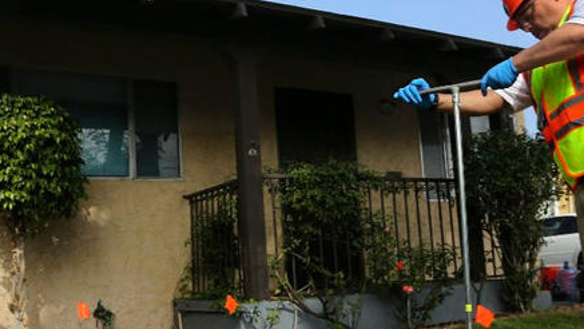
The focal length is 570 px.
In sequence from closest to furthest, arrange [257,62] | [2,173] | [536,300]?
[2,173], [257,62], [536,300]

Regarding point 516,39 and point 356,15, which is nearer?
point 356,15

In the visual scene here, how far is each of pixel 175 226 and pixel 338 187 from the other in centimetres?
183

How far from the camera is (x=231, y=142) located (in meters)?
6.43

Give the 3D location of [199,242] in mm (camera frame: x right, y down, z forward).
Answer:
(-948, 799, 5791)

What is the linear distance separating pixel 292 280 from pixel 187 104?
2196 millimetres

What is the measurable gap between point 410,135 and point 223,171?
9.20ft

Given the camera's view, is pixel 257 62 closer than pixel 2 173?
No

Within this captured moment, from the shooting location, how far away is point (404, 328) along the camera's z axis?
5.59 meters

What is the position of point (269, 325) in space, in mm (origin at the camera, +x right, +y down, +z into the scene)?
(-196, 1354, 4790)

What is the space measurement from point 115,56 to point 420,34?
10.2 feet

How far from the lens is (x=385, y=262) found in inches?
213

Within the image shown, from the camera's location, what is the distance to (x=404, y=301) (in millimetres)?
5632

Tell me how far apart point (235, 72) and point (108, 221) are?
1.93 m

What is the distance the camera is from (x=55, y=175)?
4576 millimetres

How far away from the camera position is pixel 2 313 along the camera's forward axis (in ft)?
16.2

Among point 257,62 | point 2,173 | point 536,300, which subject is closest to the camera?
point 2,173

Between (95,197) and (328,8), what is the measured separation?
2884 millimetres

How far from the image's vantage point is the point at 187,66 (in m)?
6.37

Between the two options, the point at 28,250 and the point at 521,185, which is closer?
the point at 28,250

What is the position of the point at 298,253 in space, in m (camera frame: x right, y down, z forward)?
(0.05, 0.83, 5.33)

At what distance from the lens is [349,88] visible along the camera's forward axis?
7473mm

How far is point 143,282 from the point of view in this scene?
5655 millimetres
